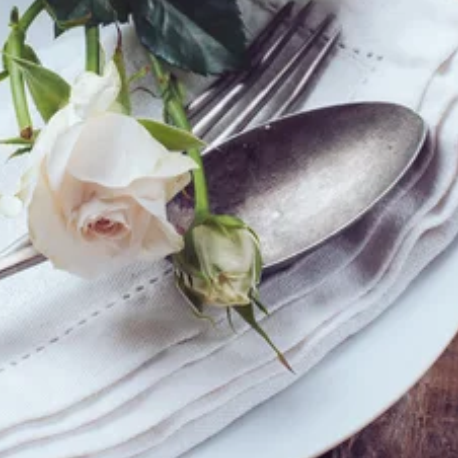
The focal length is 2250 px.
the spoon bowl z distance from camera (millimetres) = 563
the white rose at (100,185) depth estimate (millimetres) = 512
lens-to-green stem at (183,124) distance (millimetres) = 567
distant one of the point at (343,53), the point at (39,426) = point at (343,53)
